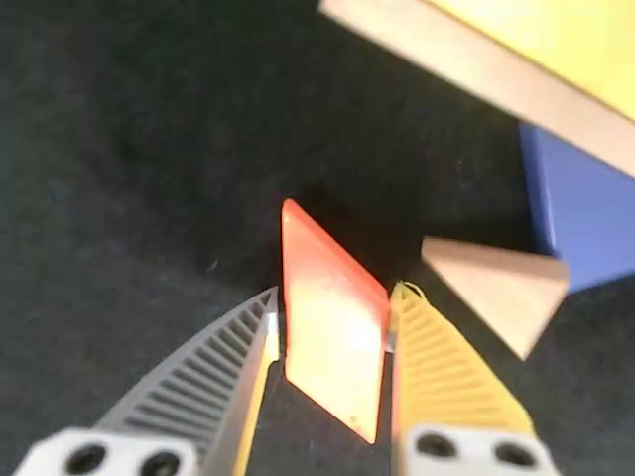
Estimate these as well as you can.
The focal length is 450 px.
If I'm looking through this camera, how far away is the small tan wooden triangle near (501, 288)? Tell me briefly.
Roughly 11.5cm from the viewpoint.
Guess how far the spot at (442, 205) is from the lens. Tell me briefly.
Roughly 11.2cm.
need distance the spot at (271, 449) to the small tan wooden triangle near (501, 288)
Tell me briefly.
Just about 9.0cm.
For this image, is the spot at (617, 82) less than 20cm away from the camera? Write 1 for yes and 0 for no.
1
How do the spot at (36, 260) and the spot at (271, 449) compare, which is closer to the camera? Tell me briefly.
The closer one is the spot at (36, 260).
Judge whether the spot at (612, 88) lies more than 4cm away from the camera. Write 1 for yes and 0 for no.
1
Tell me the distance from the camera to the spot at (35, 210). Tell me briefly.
Roughly 10.9cm from the viewpoint.
